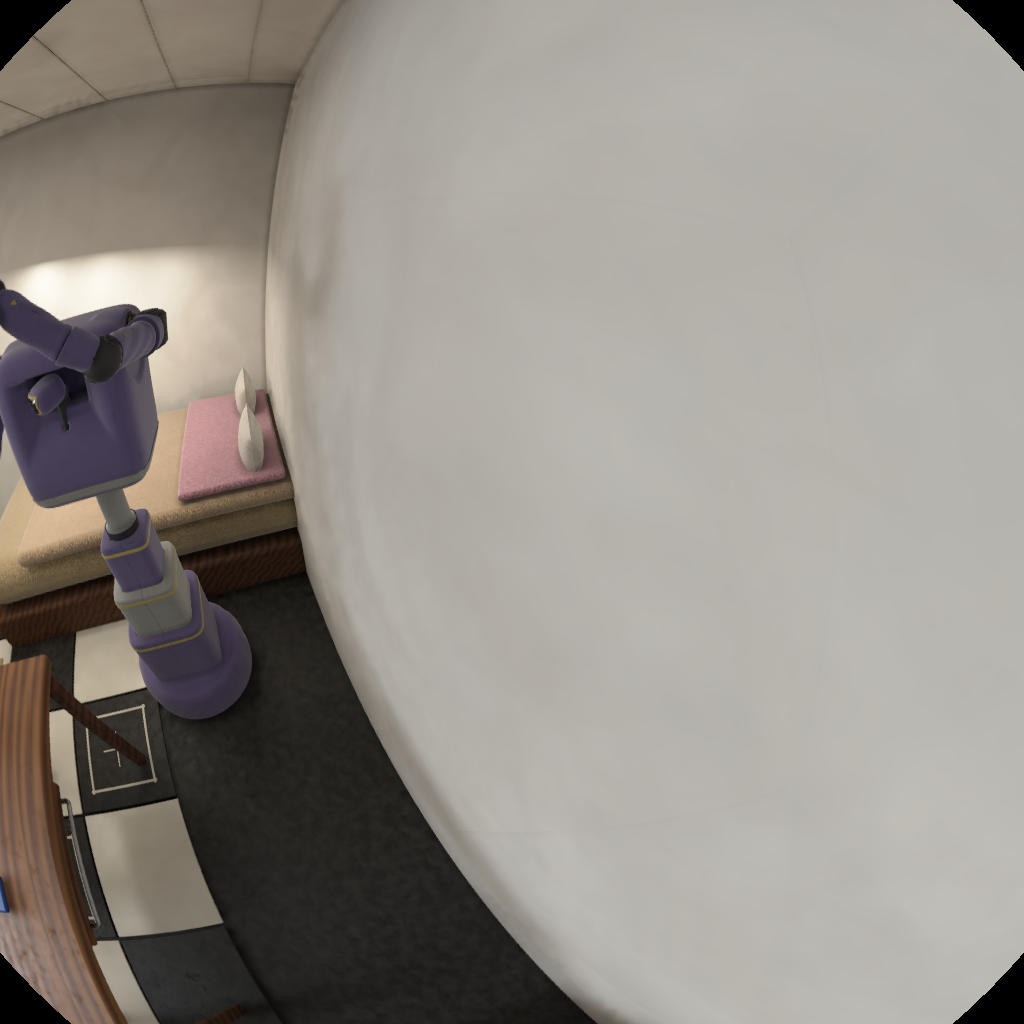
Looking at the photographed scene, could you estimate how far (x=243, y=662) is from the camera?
1.417 m

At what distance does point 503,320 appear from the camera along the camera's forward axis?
279mm

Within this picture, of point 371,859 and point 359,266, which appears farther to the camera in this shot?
point 371,859

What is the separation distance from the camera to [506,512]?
1.083 ft

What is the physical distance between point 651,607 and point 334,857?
1.634m

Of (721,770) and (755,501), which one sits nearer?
(755,501)

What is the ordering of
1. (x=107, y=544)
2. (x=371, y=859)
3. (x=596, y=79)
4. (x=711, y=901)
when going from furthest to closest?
(x=371, y=859) → (x=107, y=544) → (x=711, y=901) → (x=596, y=79)

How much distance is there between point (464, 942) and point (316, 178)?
241.8cm

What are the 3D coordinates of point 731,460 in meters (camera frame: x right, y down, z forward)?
(0.103, -0.024, 0.170)

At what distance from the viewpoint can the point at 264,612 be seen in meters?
1.778

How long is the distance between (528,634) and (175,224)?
9.397ft

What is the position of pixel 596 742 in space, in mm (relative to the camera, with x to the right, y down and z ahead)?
(70, 192, 297)

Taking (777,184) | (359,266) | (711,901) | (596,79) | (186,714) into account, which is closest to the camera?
(777,184)

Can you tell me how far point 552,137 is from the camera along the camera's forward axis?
0.626 ft

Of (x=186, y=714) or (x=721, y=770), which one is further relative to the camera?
(x=186, y=714)

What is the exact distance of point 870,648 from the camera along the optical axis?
0.123m

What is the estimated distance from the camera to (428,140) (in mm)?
300

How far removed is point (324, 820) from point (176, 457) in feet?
6.189

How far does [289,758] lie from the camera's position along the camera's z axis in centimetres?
127.8

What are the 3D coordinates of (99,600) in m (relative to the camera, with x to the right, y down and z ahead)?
(-2.056, 0.441, 1.246)

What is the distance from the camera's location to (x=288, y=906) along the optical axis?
79.9 cm

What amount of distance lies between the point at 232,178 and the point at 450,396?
8.694 feet

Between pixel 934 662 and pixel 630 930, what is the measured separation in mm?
528
